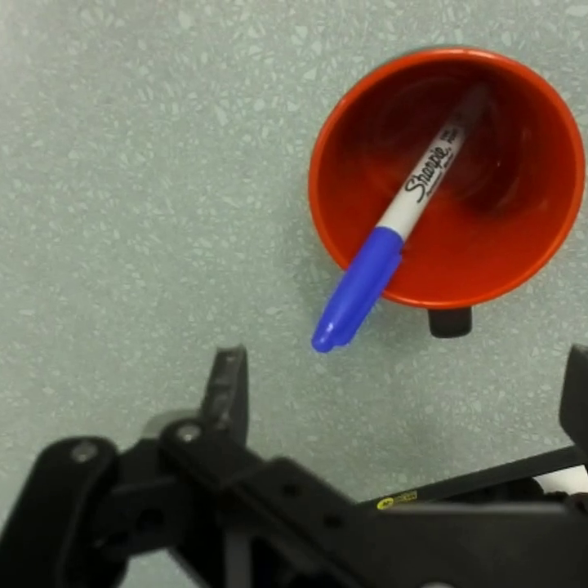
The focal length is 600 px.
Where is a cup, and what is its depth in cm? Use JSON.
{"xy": [496, 221], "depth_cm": 24.4}
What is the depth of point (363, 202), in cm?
25.7
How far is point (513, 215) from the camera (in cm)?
23.6
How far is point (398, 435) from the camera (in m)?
0.35
